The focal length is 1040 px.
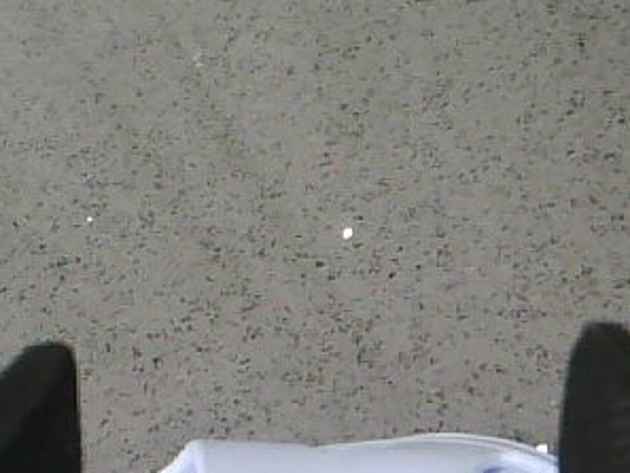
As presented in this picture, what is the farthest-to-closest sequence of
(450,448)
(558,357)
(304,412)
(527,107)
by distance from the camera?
(527,107), (304,412), (558,357), (450,448)

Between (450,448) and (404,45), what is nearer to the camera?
(450,448)

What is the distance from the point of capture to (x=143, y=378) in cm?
41.9

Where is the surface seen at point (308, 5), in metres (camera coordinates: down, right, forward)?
(-0.117, -0.003, 0.517)

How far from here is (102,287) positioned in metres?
0.457

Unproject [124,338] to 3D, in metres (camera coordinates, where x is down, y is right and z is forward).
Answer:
(0.041, -0.079, 0.436)

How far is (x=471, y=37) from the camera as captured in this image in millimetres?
459

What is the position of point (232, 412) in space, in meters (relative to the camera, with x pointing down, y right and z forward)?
(0.065, -0.031, 0.394)

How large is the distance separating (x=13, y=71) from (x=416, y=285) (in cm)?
30.2

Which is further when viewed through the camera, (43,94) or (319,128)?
(43,94)

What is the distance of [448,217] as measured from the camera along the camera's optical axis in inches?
16.02

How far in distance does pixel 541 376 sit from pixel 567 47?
152mm

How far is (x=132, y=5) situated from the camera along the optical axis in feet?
1.893

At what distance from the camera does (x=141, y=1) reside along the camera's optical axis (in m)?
0.575

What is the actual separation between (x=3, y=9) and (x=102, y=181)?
19.2 cm

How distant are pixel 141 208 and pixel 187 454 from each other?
0.551 ft

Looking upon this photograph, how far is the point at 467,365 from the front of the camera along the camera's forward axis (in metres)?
0.367

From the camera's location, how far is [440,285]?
0.390m

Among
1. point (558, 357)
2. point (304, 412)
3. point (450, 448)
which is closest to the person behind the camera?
point (450, 448)

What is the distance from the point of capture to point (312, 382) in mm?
388

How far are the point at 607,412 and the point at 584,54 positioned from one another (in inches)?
13.74

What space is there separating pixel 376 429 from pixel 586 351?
10.44 inches

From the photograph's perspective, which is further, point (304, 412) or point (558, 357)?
point (304, 412)
